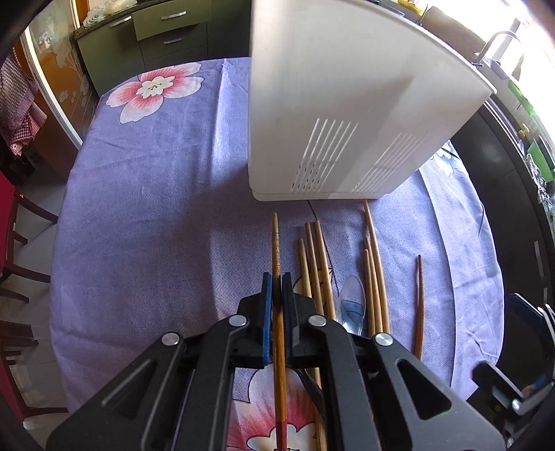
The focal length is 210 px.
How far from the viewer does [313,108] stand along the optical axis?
0.284 feet

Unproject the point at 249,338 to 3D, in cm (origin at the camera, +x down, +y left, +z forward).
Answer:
(4.1, 1.0, 7.1)

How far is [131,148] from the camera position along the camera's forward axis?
18.6 centimetres

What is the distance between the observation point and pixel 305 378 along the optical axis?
12.5cm

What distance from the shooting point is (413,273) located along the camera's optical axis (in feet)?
0.568

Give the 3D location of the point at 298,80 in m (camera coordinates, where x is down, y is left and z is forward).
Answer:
(-0.059, -0.009, 0.071)

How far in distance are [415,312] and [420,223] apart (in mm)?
96

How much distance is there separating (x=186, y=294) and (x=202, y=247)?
0.039 m

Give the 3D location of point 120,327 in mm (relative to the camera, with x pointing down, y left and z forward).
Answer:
(81, 126, 125)

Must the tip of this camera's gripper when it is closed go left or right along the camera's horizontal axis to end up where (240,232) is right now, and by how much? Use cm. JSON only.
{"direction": "left", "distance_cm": 2.8}

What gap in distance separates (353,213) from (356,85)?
12.9 centimetres

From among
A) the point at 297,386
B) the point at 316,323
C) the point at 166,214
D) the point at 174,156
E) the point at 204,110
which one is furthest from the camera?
the point at 204,110

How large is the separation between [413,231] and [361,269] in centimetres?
8.0

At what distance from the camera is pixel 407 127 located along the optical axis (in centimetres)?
9.5

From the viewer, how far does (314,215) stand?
0.181 m

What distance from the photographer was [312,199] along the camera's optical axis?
186 millimetres

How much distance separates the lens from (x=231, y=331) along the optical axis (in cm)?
7.1

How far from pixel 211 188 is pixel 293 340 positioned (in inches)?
5.72

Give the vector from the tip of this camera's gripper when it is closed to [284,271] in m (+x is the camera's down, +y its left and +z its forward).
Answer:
(-0.001, -0.007, 0.030)

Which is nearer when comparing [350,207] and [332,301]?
[332,301]

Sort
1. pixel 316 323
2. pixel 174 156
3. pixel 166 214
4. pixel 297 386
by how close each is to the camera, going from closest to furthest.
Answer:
pixel 316 323 < pixel 297 386 < pixel 166 214 < pixel 174 156

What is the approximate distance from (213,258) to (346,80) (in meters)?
0.144

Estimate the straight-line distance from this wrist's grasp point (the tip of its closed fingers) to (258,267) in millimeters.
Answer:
32

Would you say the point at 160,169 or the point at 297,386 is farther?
the point at 160,169

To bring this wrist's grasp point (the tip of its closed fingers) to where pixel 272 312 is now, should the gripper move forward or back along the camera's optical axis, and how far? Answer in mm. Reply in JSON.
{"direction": "back", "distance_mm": 37}

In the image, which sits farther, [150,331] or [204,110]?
[204,110]

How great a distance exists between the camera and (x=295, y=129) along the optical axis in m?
0.100
